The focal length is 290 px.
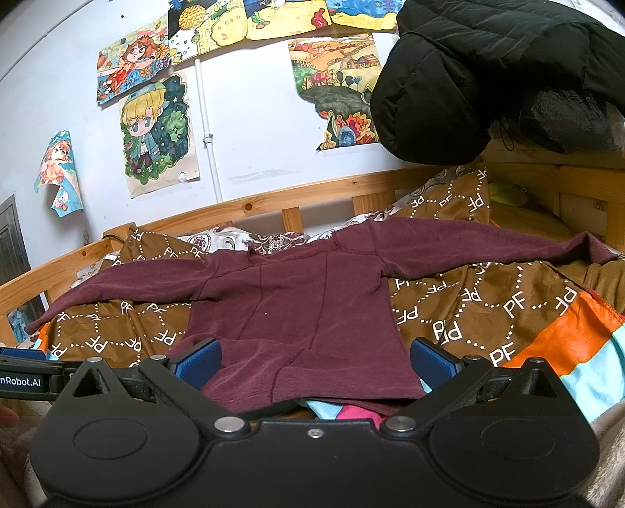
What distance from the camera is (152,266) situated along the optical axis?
542 mm

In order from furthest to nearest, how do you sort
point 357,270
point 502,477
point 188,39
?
point 188,39, point 357,270, point 502,477

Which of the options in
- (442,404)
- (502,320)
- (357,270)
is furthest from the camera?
(357,270)

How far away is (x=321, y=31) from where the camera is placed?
2.132 ft

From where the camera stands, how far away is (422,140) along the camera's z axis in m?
0.489

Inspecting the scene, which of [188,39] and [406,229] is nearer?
[406,229]

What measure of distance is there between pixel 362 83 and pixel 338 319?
67.9 centimetres

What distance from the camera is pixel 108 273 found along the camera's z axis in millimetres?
485

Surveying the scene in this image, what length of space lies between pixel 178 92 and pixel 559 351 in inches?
40.38

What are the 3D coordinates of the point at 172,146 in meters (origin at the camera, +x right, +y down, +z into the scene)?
(-0.433, -0.370, 0.742)

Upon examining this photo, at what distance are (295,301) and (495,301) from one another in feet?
1.034

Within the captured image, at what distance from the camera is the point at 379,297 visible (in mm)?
449

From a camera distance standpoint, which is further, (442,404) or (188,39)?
(188,39)

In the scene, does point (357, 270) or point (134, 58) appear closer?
point (357, 270)

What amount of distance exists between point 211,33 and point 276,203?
591mm

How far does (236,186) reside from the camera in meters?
0.795

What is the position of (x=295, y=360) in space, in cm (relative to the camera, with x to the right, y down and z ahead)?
(-2.2, 9.7, 30.5)

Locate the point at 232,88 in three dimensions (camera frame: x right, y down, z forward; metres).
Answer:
(-0.245, -0.528, 0.703)

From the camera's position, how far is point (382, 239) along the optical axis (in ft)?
1.835

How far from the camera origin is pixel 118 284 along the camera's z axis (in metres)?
0.473

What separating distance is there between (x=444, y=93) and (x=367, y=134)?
1.204 ft

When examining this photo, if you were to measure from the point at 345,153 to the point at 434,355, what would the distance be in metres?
0.765

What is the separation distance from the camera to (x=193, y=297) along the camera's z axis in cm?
52.3
